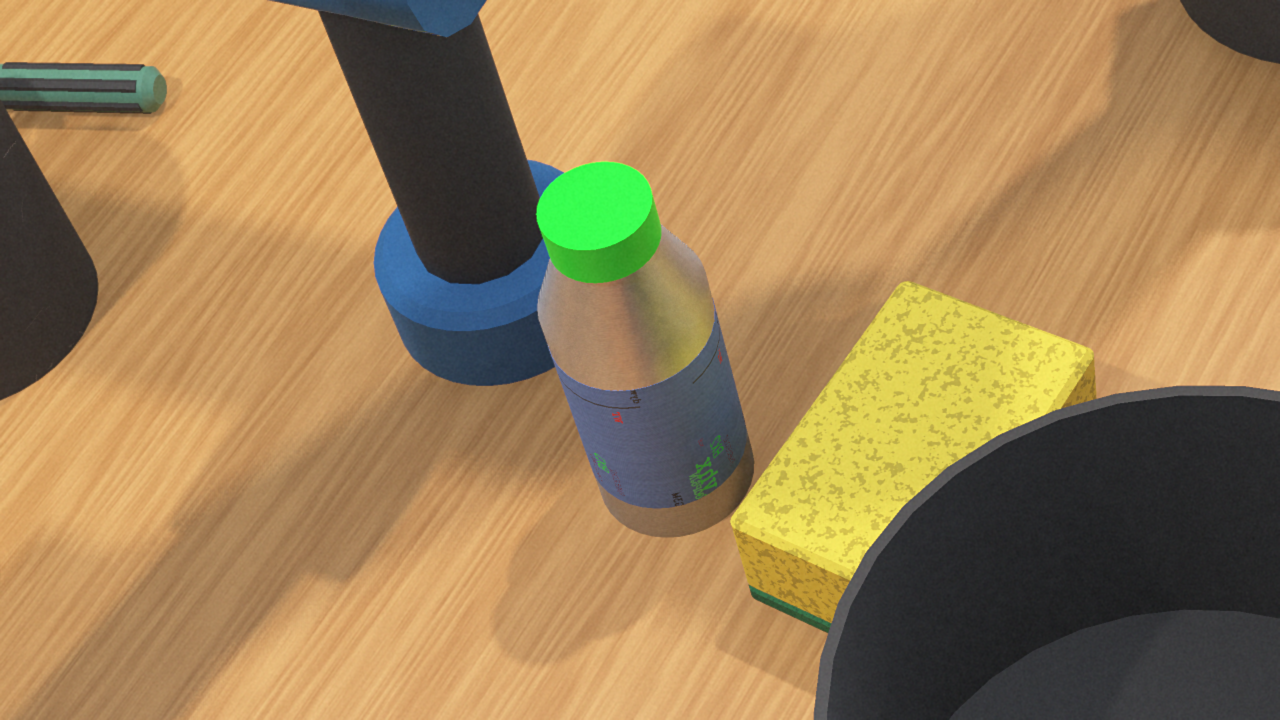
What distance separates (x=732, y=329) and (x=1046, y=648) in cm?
15.0

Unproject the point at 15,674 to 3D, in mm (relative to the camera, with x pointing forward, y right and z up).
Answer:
(678, -183, -92)

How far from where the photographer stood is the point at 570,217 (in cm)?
58.7

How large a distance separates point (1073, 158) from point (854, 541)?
0.181 metres

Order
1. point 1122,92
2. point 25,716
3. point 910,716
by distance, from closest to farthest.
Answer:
point 910,716, point 25,716, point 1122,92

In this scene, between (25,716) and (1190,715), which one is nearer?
(1190,715)

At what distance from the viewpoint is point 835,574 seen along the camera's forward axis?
0.603 m

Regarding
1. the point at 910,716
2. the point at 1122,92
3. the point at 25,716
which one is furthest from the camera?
the point at 1122,92

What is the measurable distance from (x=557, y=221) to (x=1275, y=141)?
0.252m

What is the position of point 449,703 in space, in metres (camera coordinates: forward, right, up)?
(0.644, -0.053, -0.096)

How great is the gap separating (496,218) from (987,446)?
188mm

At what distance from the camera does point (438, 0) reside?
0.595 m

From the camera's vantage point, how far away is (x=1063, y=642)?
614 mm

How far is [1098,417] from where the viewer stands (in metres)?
0.549

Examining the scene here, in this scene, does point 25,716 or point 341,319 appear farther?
point 341,319

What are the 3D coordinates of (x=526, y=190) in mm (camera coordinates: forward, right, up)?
(681, -33, 50)

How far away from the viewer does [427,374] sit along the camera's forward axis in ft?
2.361

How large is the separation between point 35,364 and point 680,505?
23.0 centimetres

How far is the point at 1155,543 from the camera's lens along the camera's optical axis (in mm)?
590

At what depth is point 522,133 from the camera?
0.777 m

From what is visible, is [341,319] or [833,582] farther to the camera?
[341,319]

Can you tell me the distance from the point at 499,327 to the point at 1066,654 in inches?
7.56

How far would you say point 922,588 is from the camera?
22.06 inches
